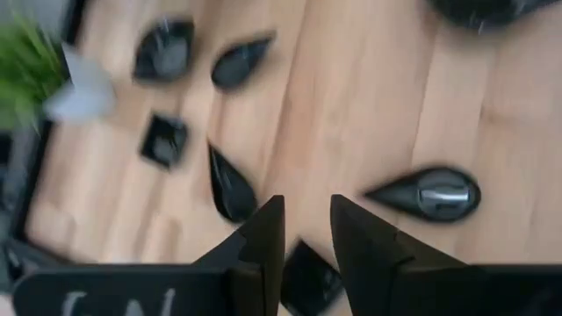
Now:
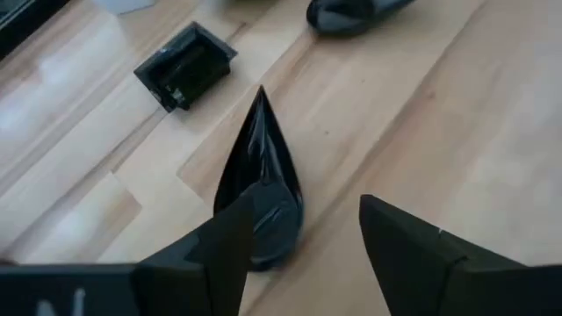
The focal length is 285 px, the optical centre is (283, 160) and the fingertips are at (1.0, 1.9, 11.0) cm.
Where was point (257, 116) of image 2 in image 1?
[213, 156]
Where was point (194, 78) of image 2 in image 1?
[170, 143]
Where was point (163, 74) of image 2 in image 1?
[152, 147]
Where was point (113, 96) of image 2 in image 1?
[130, 171]
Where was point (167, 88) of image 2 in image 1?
[158, 154]
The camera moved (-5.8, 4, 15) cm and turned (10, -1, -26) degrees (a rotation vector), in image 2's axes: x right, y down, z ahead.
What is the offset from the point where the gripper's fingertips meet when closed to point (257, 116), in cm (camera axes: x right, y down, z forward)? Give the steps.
Match in image 1: (213, 156)
Lens distortion: small
Without the rotation = (213, 156) rotated by (-10, 1, 26) degrees = (216, 175)
Disparity in y = 175 - 116 = 59 px
Pixels from centre = 175 - 160 = 15 px
Depth = (focal length * move down - pixels from centre * move ahead) / disparity = (285 * 4 - 15 * 15) / 59 = (1140 - 225) / 59 = 915 / 59 = 15.5 cm
Right of the camera = (x - centre x) * depth / focal length = (257 - 283) * 15.5 / 285 = -1.4 cm
Down from the camera = (y - centre y) * depth / focal length = (116 - 160) * 15.5 / 285 = -2.4 cm
Offset = (right, down, depth) - fingertips = (-1.4, -2.4, 15.5) - (1.0, 1.9, 11.0) = (-2.4, -4.3, 4.5) cm
Would the fingertips close on that exact spot? no
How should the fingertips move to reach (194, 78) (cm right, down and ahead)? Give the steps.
Match in image 1: (170, 143)
Lens distortion: small
Without the rotation = (170, 143) rotated by (-10, 1, 26) degrees = (184, 145)
Disparity in y = 145 - 78 = 67 px
Pixels from centre = 145 - 160 = -15 px
Depth = (focal length * move down - pixels from centre * move ahead) / disparity = (285 * 4 - (-15) * 15) / 67 = (1140 - (-225)) / 67 = 1365 / 67 = 20.4 cm
Right of the camera = (x - centre x) * depth / focal length = (194 - 283) * 20.4 / 285 = -6.4 cm
Down from the camera = (y - centre y) * depth / focal length = (78 - 160) * 20.4 / 285 = -5.9 cm
Offset = (right, down, depth) - fingertips = (-6.4, -5.9, 20.4) - (1.0, 1.9, 11.0) = (-7.4, -7.8, 9.4) cm
Would the fingertips close on that exact spot? no
